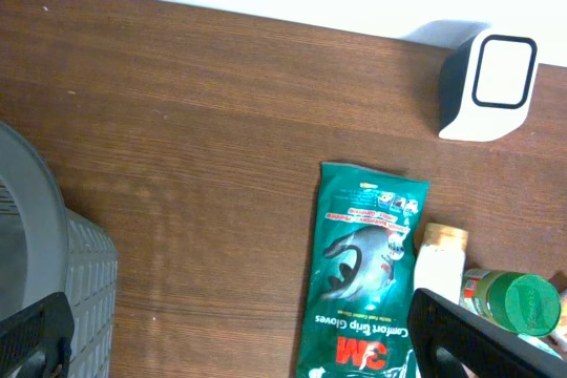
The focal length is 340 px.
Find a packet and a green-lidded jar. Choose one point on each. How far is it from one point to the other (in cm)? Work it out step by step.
Packet: at (354, 342), depth ≈ 40.4 cm
Green-lidded jar: at (512, 298), depth ≈ 36.5 cm
Difference across the image ≈ 17.2 cm
Depth difference = 40.4 - 36.5 = 3.9 cm
Distance = √(difference across the image² + depth difference²) = √(17.2² + 3.9²) = 17.6 cm
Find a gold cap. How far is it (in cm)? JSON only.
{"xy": [447, 236], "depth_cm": 41.2}
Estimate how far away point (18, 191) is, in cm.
15.2
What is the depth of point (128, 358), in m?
0.404
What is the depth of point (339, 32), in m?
0.495
